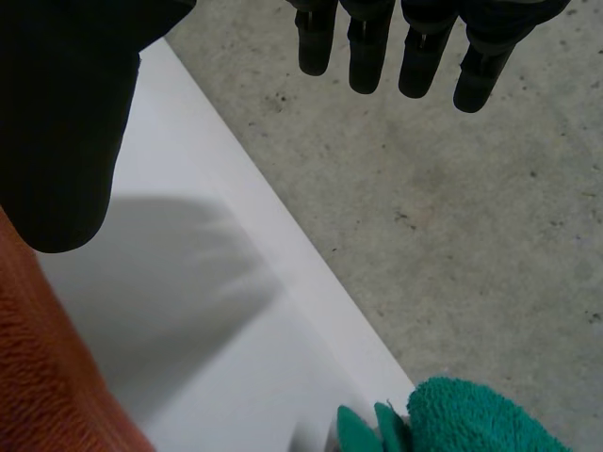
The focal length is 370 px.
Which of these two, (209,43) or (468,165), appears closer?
(468,165)

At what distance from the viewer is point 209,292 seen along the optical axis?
0.310 m

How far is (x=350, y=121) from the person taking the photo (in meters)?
0.442

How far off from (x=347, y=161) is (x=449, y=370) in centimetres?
28.1

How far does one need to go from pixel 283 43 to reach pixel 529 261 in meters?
0.384

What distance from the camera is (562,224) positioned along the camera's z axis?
1.311 feet

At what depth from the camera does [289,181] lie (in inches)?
18.46

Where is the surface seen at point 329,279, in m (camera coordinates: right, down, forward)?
(0.039, 0.070, 0.462)

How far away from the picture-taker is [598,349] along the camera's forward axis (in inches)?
15.88

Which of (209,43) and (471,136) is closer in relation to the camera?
(471,136)

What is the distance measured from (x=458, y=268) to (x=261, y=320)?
24.1cm

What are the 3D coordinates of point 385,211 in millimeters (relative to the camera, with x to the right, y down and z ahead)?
(105, -14, 444)

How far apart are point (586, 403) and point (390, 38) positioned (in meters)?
0.467

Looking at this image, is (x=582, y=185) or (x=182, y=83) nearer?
(x=582, y=185)

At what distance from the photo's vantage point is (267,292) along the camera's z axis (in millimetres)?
364

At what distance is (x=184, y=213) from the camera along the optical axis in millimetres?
334

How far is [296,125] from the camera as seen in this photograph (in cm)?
45.9

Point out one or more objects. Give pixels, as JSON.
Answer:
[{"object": "orange towel", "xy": [47, 378]}, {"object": "green cloth", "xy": [471, 418]}]
